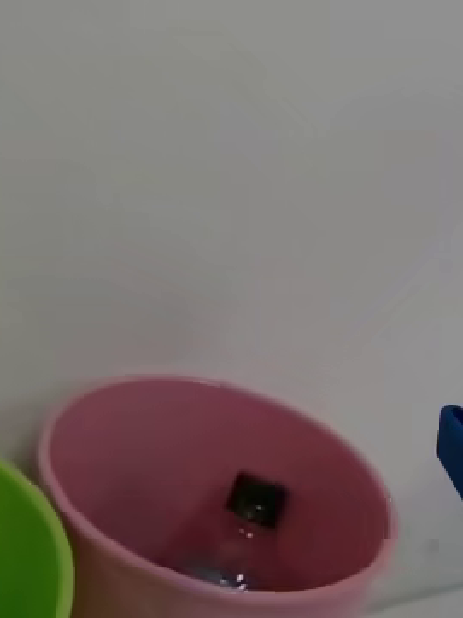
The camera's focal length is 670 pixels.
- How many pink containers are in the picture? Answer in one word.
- One
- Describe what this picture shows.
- A pink container with a small dark object and something shiny inside stands against a plain pale surface, with part of a green container at the left edge and part of a blue object at the right edge.
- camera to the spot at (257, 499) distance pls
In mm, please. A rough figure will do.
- ~393 mm
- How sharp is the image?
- Somewhat blurry and soft
